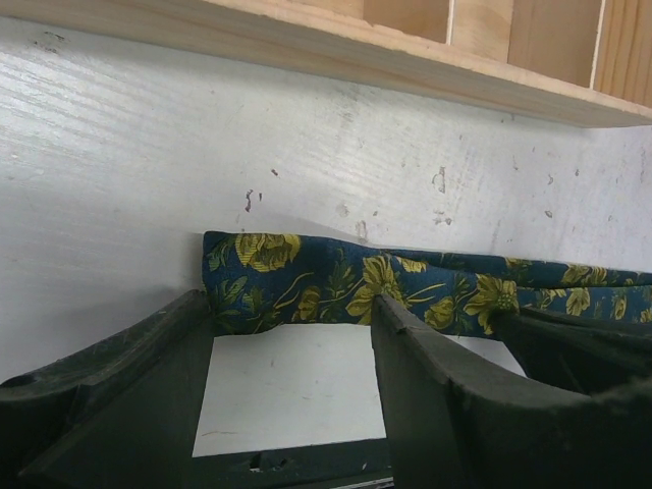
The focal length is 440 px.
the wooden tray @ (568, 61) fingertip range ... 19 cm
